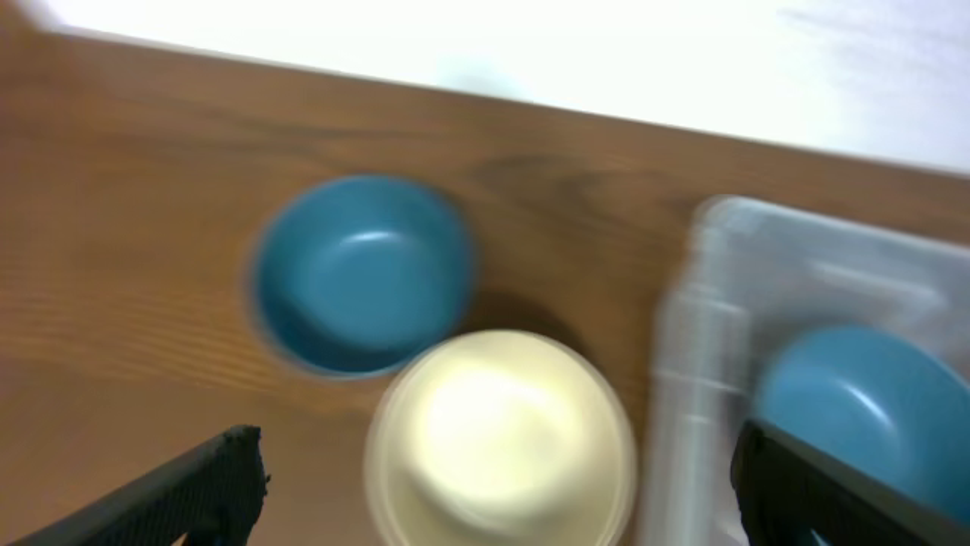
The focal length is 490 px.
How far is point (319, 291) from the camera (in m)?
0.432
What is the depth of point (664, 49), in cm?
43.8
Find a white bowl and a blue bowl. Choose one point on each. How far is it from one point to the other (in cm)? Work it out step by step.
White bowl: pixel (500, 467), depth ~ 38.0 cm
Blue bowl: pixel (366, 260), depth ~ 44.8 cm
Difference in the image plane ~ 20.2 cm
Depth difference = 44.8 - 38.0 = 6.8 cm
Distance = sqrt(difference in the image plane**2 + depth difference**2) = sqrt(20.2**2 + 6.8**2) = 21.3 cm
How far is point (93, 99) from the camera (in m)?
0.519
